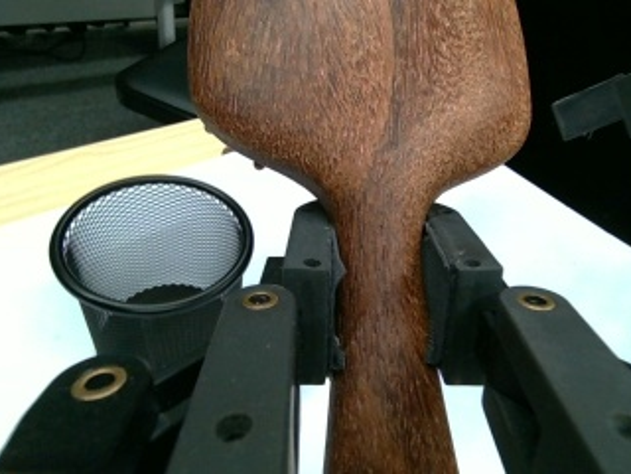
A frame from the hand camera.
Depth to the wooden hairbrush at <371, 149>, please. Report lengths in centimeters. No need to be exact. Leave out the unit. 9
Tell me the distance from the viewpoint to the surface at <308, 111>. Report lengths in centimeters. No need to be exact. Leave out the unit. 9
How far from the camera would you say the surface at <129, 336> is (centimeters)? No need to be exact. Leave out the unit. 20
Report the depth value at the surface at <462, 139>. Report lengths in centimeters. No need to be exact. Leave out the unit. 9
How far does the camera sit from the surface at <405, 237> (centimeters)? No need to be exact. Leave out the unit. 8
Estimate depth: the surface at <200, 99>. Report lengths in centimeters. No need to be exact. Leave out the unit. 9
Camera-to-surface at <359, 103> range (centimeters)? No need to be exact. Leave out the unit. 9
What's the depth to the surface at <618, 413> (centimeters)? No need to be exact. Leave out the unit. 5
